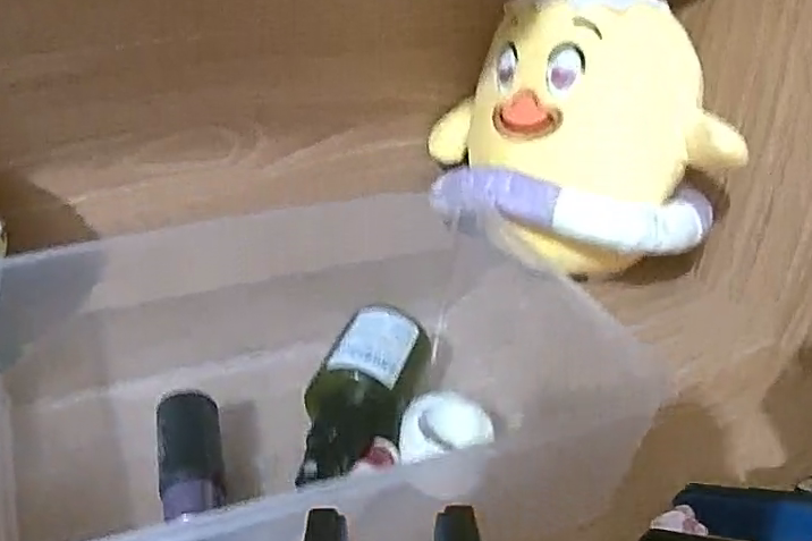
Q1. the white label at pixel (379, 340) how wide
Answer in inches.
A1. Probably around 1 inch.

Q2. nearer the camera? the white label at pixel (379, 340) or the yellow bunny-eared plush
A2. The white label, by the look of it.

